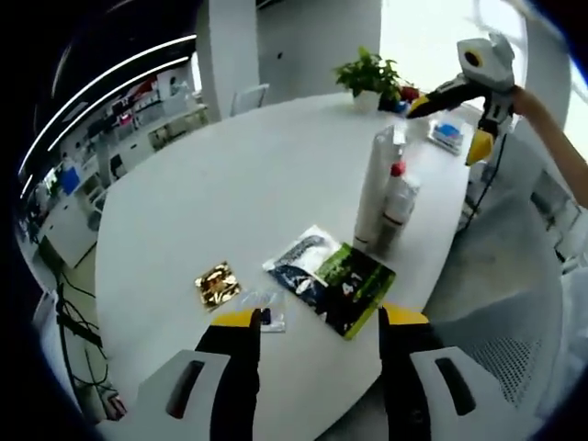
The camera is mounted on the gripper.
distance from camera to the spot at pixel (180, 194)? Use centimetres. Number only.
42.2
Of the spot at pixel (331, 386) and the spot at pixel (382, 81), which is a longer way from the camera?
spot at pixel (382, 81)
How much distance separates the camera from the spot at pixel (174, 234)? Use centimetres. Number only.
32.6
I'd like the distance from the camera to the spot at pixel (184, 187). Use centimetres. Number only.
44.1
